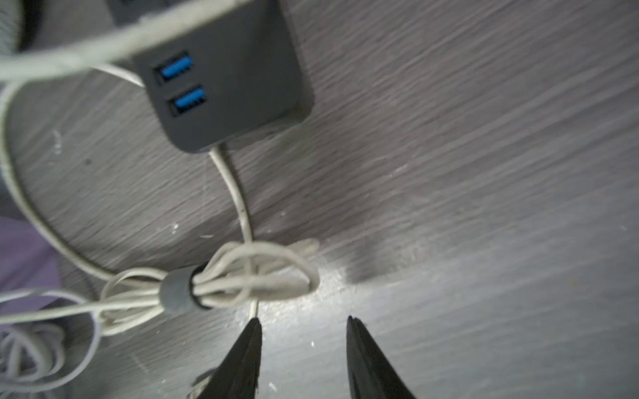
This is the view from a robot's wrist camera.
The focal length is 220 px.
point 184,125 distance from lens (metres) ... 0.074
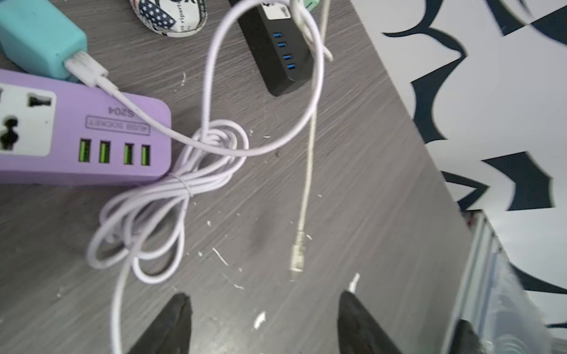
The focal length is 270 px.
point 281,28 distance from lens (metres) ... 0.261
